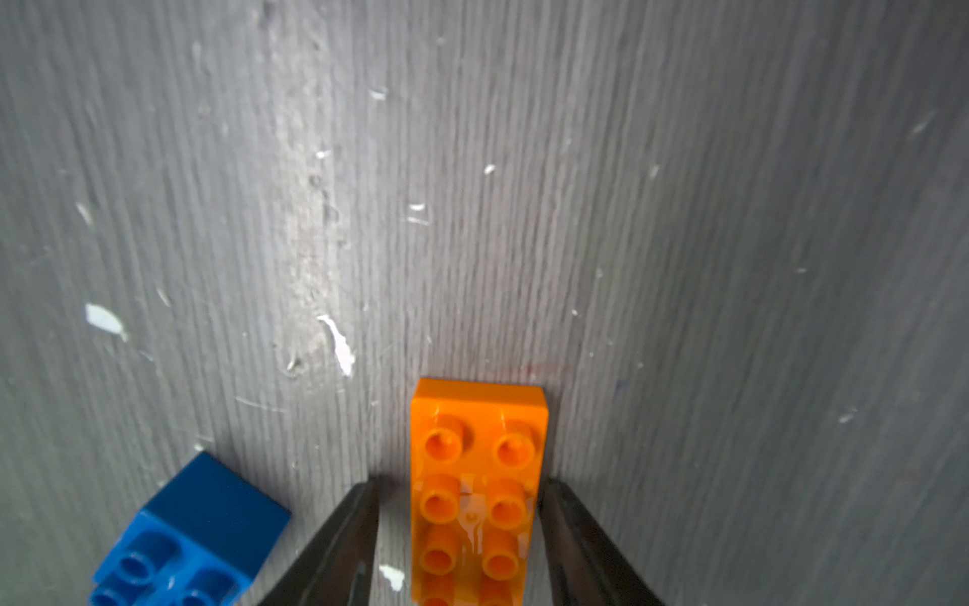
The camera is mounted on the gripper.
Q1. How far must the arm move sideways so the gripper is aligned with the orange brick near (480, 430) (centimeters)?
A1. 0.1cm to the right

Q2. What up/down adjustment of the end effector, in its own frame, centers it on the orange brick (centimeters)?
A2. 3.1cm up

